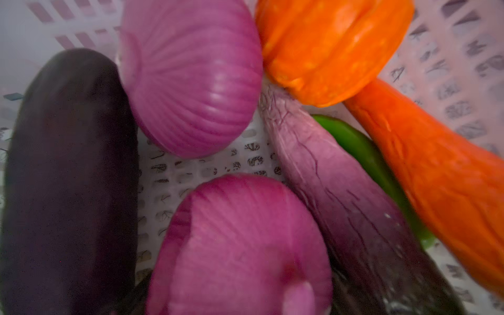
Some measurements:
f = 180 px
1. Knock the purple sweet potato at (340, 191) into the dark eggplant at (71, 177): which way does the dark eggplant at (71, 177) go on camera, left or right?
A: right
B: left
B
2. If the dark eggplant at (71, 177) and the purple sweet potato at (340, 191) were packed in a box in reverse order from how the photo shows them, which side would the dark eggplant at (71, 177) be on, right or left?
A: right
B: left
A
3. Which side of the carrot at (436, 177) needs a block so the orange pumpkin at (332, 46) can't slide sideways into it, left or right, from the camera's view?
A: left
B: right
A
4. From the camera's view, the space between the carrot at (436, 177) and the orange pumpkin at (332, 46) lies on which side of the carrot at (436, 177), left or right?
A: left
B: right
A
